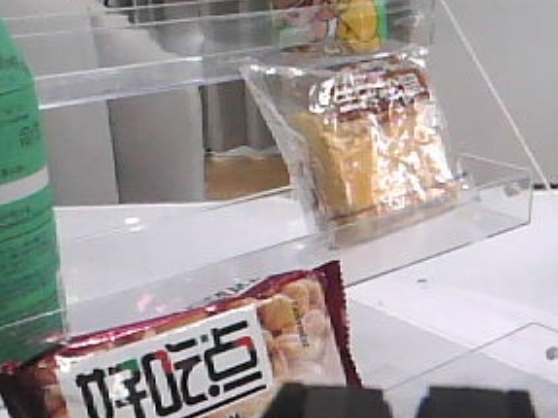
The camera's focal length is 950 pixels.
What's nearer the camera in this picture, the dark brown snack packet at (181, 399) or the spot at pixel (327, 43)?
The dark brown snack packet at (181, 399), it seems.
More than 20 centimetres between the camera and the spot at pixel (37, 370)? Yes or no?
Yes.
